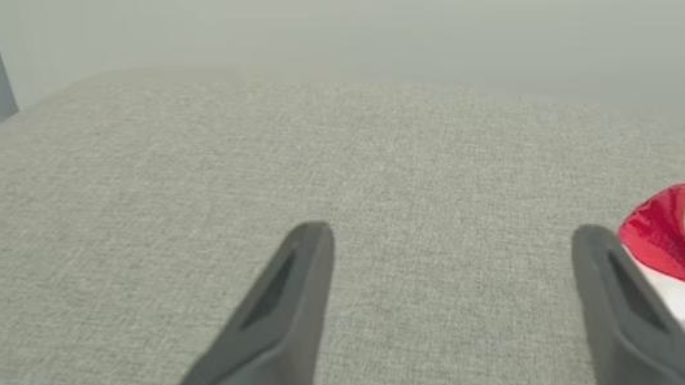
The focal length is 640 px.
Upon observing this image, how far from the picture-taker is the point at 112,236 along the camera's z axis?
0.986ft

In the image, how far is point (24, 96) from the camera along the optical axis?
0.966 metres

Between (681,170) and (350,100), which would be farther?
(350,100)

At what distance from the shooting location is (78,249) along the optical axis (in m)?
0.295

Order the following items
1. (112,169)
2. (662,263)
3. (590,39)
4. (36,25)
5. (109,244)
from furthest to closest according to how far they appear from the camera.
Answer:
(36,25), (590,39), (112,169), (109,244), (662,263)

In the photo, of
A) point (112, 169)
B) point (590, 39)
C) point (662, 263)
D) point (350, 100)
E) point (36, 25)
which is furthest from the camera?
point (36, 25)

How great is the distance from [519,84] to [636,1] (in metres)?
0.157

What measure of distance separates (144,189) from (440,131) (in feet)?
0.525

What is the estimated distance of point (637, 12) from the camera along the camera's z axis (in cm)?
64.7

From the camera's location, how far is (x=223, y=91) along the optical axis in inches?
17.62

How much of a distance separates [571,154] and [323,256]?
10.82 inches

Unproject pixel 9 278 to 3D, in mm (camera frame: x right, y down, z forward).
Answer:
(-129, 34, 282)

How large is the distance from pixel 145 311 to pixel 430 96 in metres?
0.244

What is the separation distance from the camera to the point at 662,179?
0.315 metres

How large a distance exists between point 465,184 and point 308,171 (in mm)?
80

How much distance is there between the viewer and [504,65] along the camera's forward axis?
0.722m

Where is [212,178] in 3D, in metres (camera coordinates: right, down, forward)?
(-0.062, -0.007, 0.336)

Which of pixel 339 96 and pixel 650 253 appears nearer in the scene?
pixel 650 253

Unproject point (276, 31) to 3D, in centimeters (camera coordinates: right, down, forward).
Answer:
(-7.3, -18.9, 78.7)

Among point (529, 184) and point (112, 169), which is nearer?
point (529, 184)

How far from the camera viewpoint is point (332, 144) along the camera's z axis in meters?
0.361

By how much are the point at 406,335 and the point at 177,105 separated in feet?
0.826

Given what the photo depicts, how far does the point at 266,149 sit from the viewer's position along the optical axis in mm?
361
